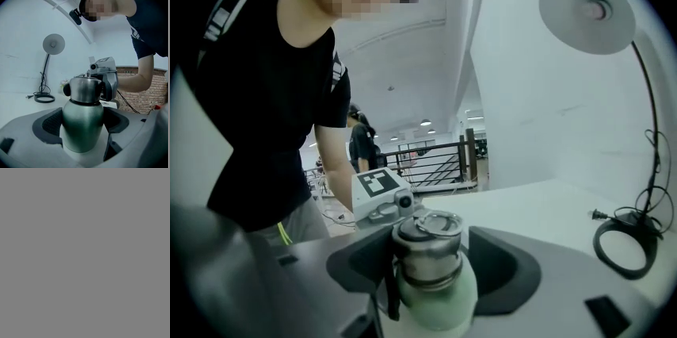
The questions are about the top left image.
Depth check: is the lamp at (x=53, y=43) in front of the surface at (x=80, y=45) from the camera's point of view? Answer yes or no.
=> Yes
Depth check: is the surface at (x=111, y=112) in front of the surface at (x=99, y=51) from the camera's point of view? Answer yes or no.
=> Yes
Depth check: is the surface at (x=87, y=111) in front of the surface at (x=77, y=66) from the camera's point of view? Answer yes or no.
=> Yes
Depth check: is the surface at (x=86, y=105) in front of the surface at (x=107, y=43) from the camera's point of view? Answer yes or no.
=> Yes
